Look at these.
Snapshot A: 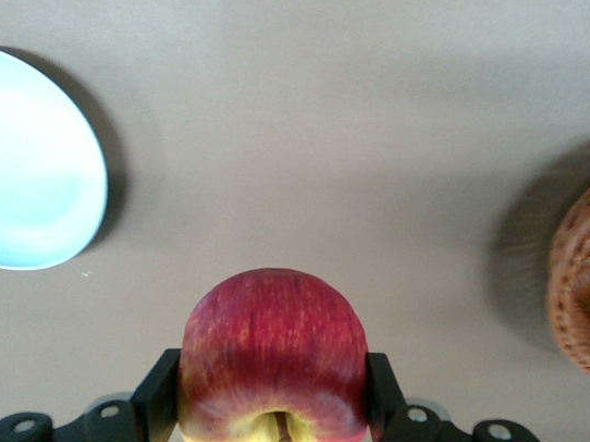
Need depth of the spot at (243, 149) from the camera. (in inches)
14.8 in

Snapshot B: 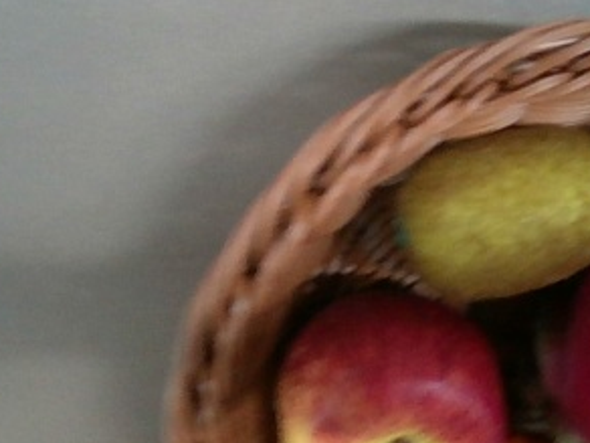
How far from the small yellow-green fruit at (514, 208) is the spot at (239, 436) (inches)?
4.3 in

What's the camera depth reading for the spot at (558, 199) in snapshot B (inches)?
8.0 in

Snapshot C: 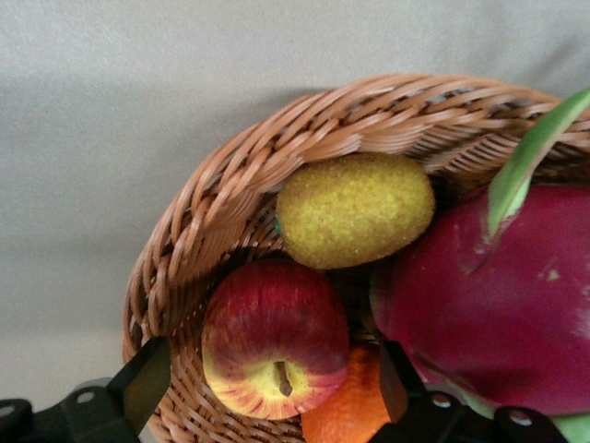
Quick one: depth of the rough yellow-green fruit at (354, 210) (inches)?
5.3 in

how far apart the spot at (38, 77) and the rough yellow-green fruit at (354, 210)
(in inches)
6.4 in

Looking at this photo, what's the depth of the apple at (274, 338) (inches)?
5.7 in

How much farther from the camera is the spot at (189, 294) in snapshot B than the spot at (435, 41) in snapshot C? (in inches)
4.1 in

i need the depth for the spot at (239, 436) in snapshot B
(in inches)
9.5 in

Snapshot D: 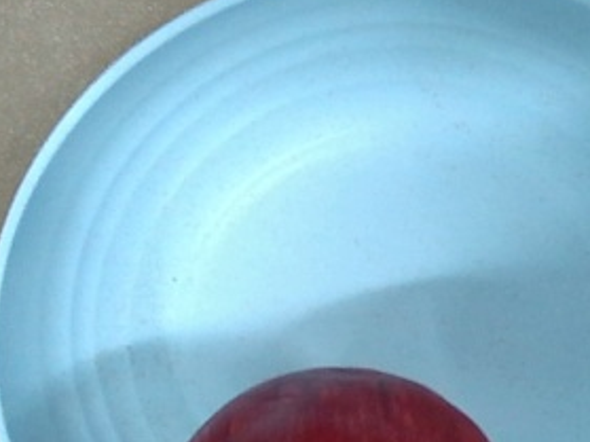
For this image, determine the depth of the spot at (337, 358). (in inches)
8.6 in

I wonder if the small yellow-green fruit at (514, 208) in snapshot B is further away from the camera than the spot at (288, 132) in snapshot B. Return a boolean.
False

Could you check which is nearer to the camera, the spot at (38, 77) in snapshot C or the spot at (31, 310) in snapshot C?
The spot at (38, 77) in snapshot C

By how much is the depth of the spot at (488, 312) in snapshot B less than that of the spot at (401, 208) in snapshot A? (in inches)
5.6 in

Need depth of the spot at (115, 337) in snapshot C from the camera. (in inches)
8.9 in

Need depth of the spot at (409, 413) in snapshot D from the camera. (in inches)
5.7 in

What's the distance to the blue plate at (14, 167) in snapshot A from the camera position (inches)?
15.1 in

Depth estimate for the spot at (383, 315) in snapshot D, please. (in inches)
8.4 in

